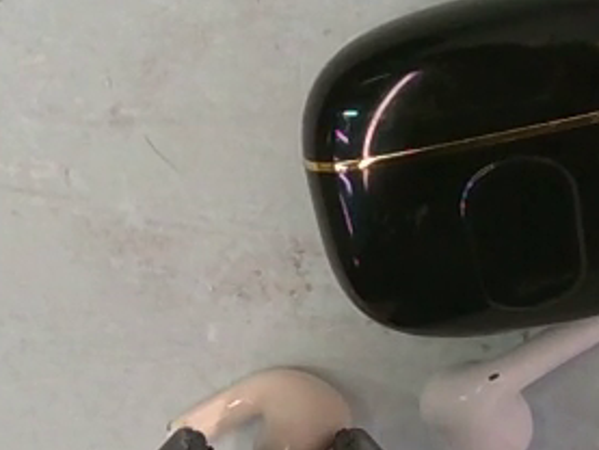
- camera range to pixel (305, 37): 13.8 centimeters.
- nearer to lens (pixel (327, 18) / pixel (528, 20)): Pixel (528, 20).
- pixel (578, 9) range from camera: 11.6 centimeters.
